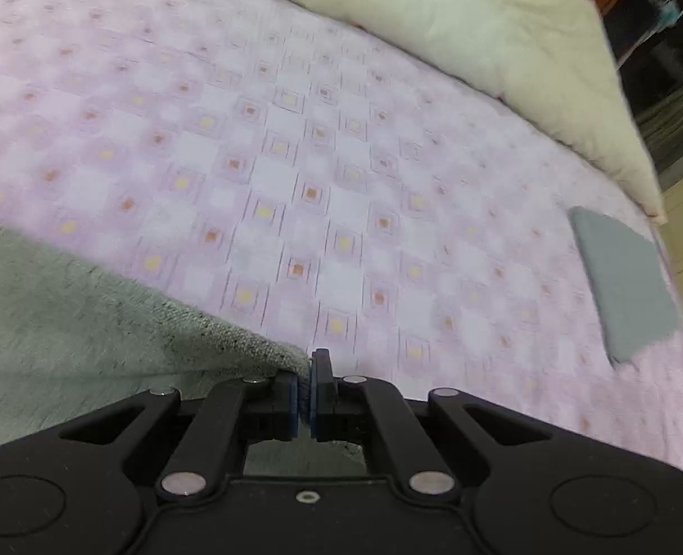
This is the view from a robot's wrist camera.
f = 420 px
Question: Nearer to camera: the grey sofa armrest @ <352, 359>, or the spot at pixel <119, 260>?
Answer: grey sofa armrest not found

Question: Depth estimate for the spot at pixel <467, 343>, please.
Answer: 41 centimetres

Question: How much extra depth does the spot at pixel <486, 59> have over the bed @ <249, 130>?
Answer: 18 centimetres

Question: Find the depth of the spot at pixel <101, 469>.
Answer: 6 centimetres

